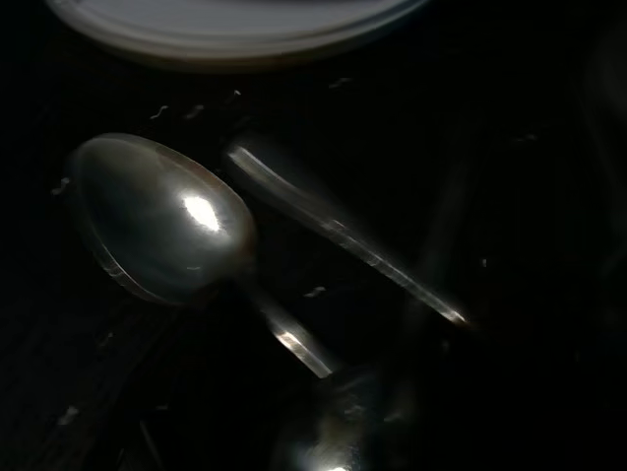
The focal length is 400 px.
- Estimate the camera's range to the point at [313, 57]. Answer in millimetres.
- It's about 165 millimetres away.
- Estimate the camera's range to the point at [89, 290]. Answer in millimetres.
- It's about 115 millimetres away.
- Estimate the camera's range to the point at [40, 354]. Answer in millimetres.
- It's about 111 millimetres away.
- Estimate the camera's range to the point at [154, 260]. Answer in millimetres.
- It's about 108 millimetres away.
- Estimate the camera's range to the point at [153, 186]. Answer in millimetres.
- It's about 112 millimetres away.
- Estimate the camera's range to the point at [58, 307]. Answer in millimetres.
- It's about 116 millimetres away.
